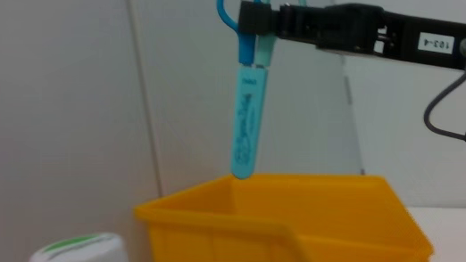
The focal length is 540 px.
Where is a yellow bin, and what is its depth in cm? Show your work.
Position in the image: (343, 232)
Edge pixels: (150, 234), (422, 234)
Size in the image = 422 − 150 = 272 px
Real size ≈ 23.3 cm
Distance = focal length × real size ÷ size in the image = 540 × 23.3 ÷ 272 = 46.3 cm
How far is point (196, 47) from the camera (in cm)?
60.8
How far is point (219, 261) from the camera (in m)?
0.44
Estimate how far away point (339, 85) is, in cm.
82.8
